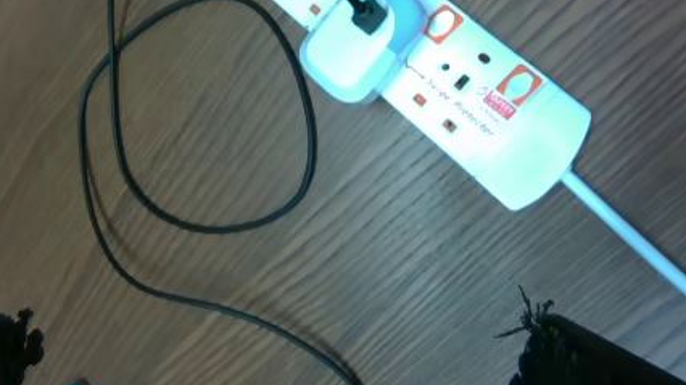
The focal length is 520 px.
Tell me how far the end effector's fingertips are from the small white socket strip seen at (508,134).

~22.5 centimetres.

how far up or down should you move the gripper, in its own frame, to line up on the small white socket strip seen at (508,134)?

Down 3.8 centimetres.

